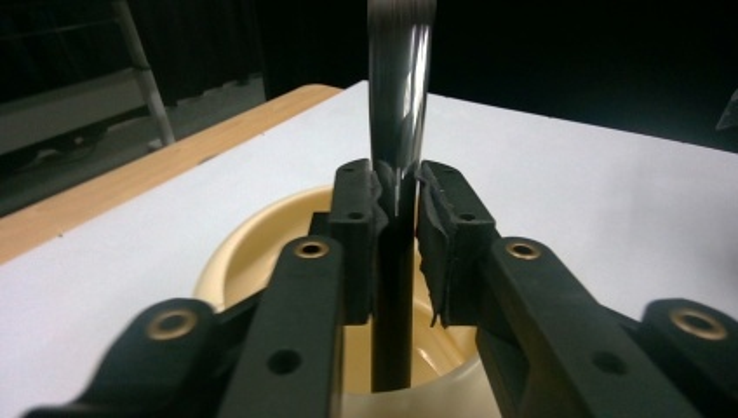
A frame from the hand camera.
From the viewpoint of this photo, the spot at column 117, row 286 is 9.2 inches away.
From the viewpoint of this photo, the rod located at column 397, row 105 is 3.6 inches away.
From the viewpoint of this photo, the spot at column 456, row 103 is 19.0 inches away.
From the viewpoint of this photo, the spot at column 248, row 33 is 93.5 inches away.
From the viewpoint of this photo, the spot at column 70, row 53 is 55.7 inches away.
From the viewpoint of this photo, the spot at column 483, row 223 is 3.0 inches away.
Of the pair the spot at column 0, row 147 and the spot at column 697, row 248, the one farther out is the spot at column 0, row 147.
